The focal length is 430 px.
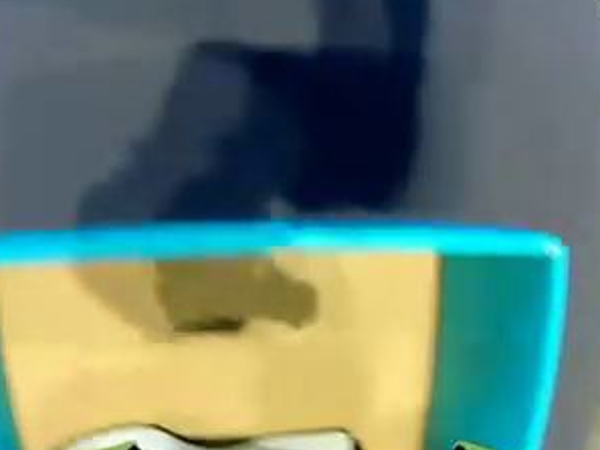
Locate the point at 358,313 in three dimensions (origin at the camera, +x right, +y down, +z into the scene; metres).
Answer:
(0.045, 0.067, 0.318)

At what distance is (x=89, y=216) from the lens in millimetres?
288

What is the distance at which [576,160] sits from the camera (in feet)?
1.15

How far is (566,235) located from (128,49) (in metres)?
0.41

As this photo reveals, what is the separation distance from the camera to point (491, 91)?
33.3cm

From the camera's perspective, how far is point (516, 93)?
0.34 meters

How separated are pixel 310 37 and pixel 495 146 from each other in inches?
6.95

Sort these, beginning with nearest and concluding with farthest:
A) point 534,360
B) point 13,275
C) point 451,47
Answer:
1. point 534,360
2. point 13,275
3. point 451,47

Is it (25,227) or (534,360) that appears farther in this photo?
(25,227)

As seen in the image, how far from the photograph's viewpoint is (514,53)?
0.34 metres

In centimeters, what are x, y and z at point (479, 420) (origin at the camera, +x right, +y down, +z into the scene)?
(12.5, 13.1, 25.2)

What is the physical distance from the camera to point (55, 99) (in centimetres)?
28.2

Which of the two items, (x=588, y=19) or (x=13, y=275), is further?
(x=588, y=19)

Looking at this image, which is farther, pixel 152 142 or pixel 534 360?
pixel 152 142

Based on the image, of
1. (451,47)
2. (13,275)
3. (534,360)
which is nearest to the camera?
(534,360)

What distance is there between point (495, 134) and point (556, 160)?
0.241 feet

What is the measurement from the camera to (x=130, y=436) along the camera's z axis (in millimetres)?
281

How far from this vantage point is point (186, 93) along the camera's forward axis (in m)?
0.30

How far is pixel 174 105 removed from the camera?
29.6 centimetres

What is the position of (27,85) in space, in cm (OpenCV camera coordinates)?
(-21.4, -11.9, 27.8)

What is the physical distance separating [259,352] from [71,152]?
8.22 inches

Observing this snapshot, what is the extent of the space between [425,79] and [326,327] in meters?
0.21

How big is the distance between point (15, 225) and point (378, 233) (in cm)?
27.3
